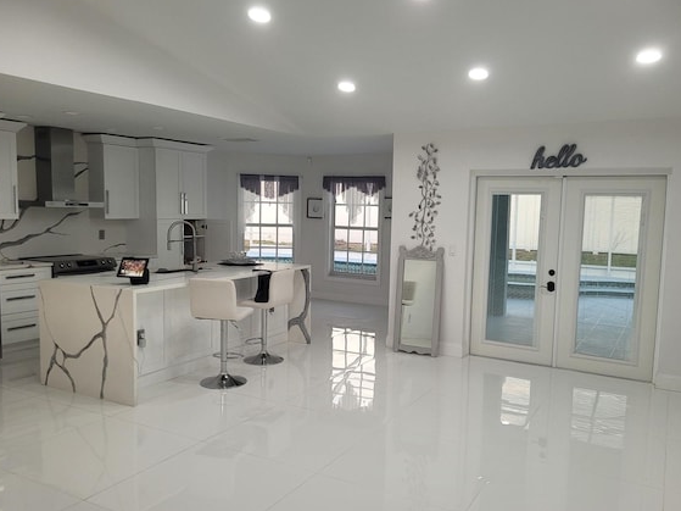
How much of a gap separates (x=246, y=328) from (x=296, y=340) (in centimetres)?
74

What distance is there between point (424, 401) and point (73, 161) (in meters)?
5.18

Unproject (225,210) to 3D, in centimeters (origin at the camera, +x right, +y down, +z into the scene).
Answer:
(-194, -76, 951)

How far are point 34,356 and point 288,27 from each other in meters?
4.29

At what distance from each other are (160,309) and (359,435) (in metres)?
2.21

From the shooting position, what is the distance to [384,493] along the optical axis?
321cm

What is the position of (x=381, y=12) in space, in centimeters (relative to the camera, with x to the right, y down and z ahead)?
(29, -171, 393)

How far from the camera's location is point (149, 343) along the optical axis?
501 cm

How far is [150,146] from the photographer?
7.50 meters

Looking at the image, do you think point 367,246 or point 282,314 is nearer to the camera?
point 282,314

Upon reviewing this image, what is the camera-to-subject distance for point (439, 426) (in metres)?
4.22

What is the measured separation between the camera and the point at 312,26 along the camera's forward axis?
13.8ft

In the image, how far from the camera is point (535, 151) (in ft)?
18.5

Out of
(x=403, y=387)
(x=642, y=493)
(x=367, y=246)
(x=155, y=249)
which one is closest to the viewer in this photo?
(x=642, y=493)

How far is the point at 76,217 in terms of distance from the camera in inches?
289

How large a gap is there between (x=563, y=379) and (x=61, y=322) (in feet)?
15.4

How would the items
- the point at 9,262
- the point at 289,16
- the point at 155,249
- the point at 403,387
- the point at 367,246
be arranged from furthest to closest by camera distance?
the point at 367,246 > the point at 155,249 > the point at 9,262 > the point at 403,387 > the point at 289,16

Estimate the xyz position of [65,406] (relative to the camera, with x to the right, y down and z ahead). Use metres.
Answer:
(-2.20, 1.21, 4.50)

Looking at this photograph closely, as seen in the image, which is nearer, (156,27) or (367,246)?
(156,27)

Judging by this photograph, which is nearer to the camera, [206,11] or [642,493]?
[642,493]

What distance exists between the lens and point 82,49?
4.21 m

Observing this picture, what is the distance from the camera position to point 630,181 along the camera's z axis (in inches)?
212

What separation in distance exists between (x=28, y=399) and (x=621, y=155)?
5705 millimetres
